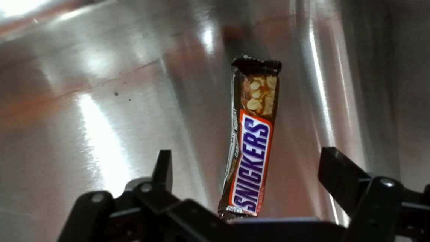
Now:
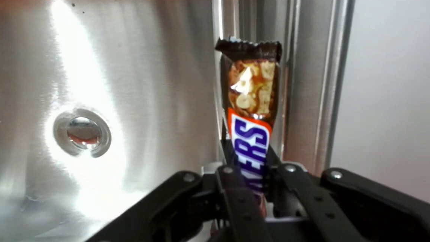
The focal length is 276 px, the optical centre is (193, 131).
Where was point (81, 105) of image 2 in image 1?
hidden
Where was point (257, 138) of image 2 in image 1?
moved
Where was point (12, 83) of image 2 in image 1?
[55, 200]
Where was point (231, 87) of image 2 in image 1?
moved
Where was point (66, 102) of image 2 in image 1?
hidden
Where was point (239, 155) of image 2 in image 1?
moved
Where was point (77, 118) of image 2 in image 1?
hidden
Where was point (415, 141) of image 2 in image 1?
out of view
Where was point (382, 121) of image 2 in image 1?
out of view
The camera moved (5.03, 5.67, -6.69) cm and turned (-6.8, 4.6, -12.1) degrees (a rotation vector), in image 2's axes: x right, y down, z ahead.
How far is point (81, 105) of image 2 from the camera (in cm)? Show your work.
Match in image 1: hidden, so can't triangulate
Estimated depth: about 31.3 cm
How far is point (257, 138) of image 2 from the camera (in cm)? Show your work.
Match in image 1: it moved, so can't triangulate
Estimated depth: about 14.2 cm
